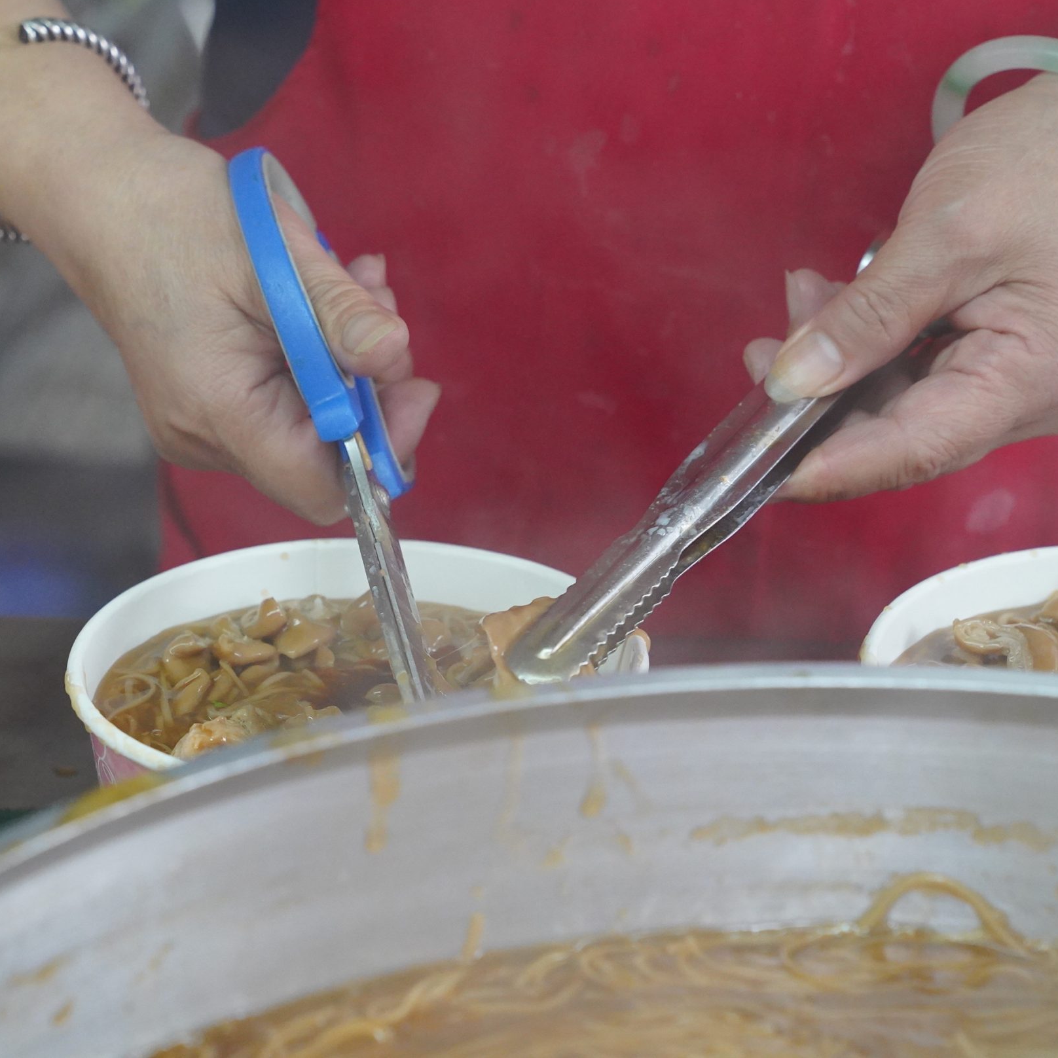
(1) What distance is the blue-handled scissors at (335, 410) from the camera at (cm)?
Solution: 47.7 centimetres
